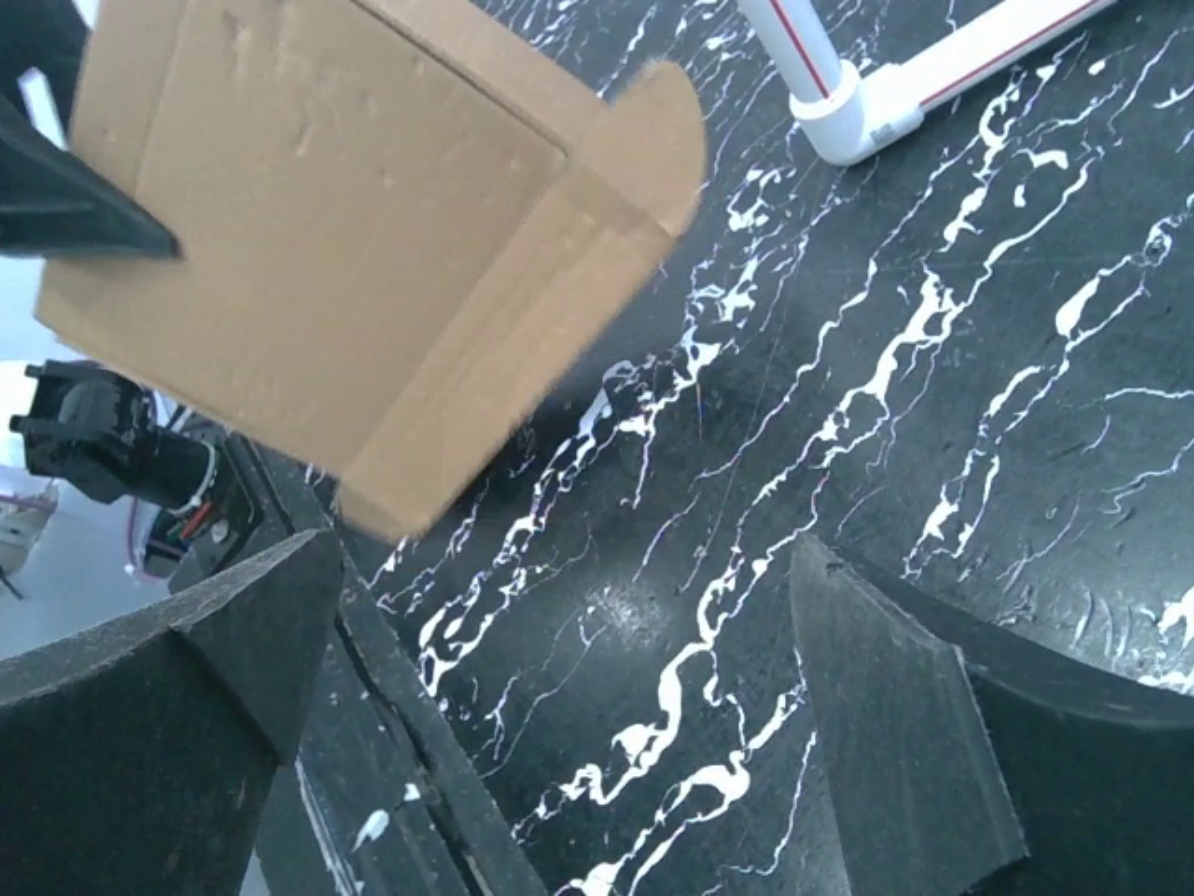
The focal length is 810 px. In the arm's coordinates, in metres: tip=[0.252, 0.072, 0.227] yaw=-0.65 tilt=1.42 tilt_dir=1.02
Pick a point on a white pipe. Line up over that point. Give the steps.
White pipe: pixel (806, 55)
Going straight down, the gripper lands at: (900, 731)
Offset right in the picture ≈ 0.038 m (measured parallel to the ground, though from here the point appears left of the landing spot)
Offset up in the picture ≈ 0.269 m
Picture right, in the arm's axes = (cos(yaw), sin(yaw)) = (cos(-0.65), sin(-0.65)) = (0.796, -0.605)
Picture up, in the arm's axes = (-sin(yaw), cos(yaw)) = (0.605, 0.796)
Move = offset right × picture right + offset up × picture up = 0.038 × (0.796, -0.605) + 0.269 × (0.605, 0.796) = (0.193, 0.191) m
Target = tip + move = (0.252, 0.072) + (0.193, 0.191) = (0.445, 0.263) m
Distance to move = √(0.193² + 0.191²) = 0.272 m
Lined up before moving (within 0.02 m)? 0.272 ≥ 0.02, so no
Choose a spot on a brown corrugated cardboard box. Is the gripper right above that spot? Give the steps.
Brown corrugated cardboard box: pixel (422, 210)
Going straight down, the gripper lands at: (900, 731)
Offset right in the picture ≈ -0.122 m
Offset up in the picture ≈ 0.211 m
Picture right, in the arm's axes = (cos(yaw), sin(yaw)) = (cos(-0.65), sin(-0.65)) = (0.796, -0.605)
Picture up, in the arm's axes = (-sin(yaw), cos(yaw)) = (0.605, 0.796)
Move = offset right × picture right + offset up × picture up = -0.122 × (0.796, -0.605) + 0.211 × (0.605, 0.796) = (0.031, 0.242) m
Target = tip + move = (0.252, 0.072) + (0.031, 0.242) = (0.283, 0.314) m
Distance to move = √(0.031² + 0.242²) = 0.244 m
Lined up (within 0.02 m)? 0.244 ≥ 0.02, so no
